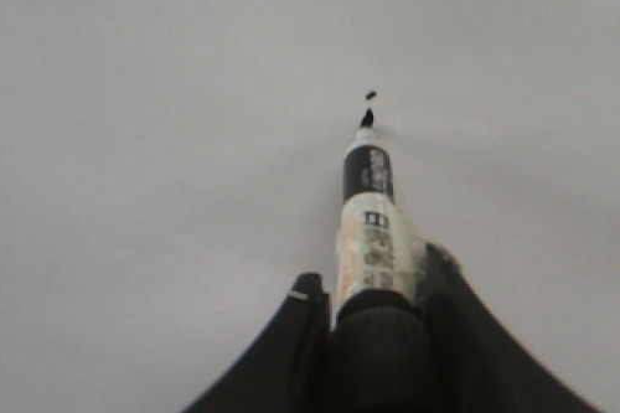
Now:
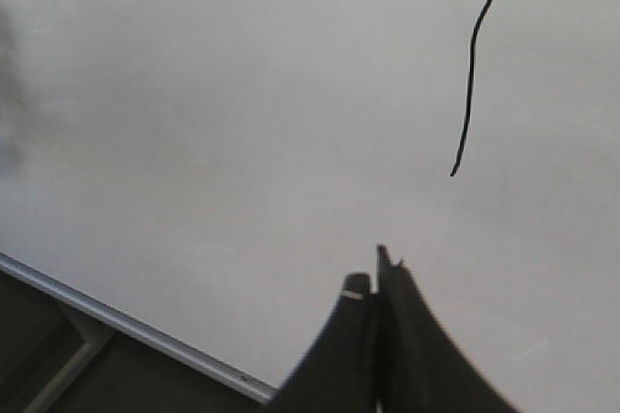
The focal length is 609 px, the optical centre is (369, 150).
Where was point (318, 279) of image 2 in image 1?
out of view
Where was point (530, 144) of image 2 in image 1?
hidden
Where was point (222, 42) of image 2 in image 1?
out of view
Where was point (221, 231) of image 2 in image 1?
out of view
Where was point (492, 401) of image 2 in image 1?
on the gripper
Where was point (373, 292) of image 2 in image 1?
on the gripper
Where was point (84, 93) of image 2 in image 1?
out of view
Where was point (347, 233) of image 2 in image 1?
out of view
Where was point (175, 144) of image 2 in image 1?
out of view
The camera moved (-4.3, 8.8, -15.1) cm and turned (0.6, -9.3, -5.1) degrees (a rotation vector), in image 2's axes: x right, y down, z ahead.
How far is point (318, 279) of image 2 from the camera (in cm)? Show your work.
In image 1: out of view, so can't triangulate
Estimated depth ≈ 45.5 cm
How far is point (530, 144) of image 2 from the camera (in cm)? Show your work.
In image 1: hidden, so can't triangulate
Estimated depth ≈ 36.3 cm
